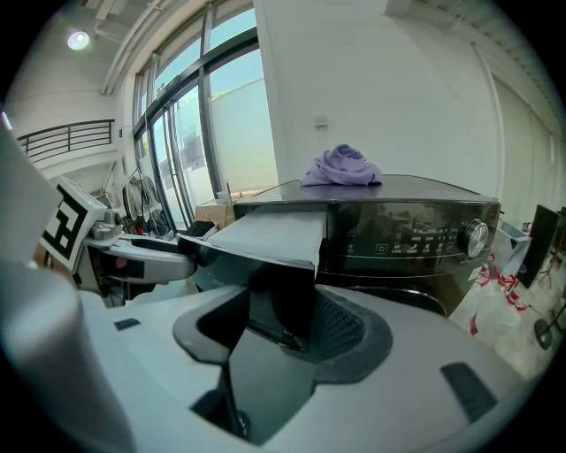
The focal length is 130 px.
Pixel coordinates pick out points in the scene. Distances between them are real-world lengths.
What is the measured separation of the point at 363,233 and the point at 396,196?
0.247ft

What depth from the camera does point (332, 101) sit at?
27.52 inches

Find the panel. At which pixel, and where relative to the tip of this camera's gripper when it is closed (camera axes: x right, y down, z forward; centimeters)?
(278, 304), offset (0.4, 1.4, -0.9)

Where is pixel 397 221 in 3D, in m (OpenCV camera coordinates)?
(0.166, 0.000, 0.156)

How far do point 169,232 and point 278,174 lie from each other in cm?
265.8

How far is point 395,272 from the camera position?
0.176m

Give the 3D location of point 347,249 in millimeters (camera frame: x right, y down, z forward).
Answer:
(105, 44, 199)

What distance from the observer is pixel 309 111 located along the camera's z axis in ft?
2.541

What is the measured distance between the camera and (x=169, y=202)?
206.7cm

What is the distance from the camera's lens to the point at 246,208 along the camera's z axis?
0.905ft

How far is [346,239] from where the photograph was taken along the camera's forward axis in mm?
196

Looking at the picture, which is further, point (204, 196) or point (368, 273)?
point (204, 196)

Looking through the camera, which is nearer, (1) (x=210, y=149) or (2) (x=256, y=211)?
(2) (x=256, y=211)

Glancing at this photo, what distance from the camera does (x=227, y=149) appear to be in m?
1.371

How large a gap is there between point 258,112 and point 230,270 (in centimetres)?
153.3

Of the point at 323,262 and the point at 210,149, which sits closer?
the point at 323,262

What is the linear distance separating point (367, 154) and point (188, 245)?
105.3cm

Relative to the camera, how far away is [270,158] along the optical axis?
1248 mm
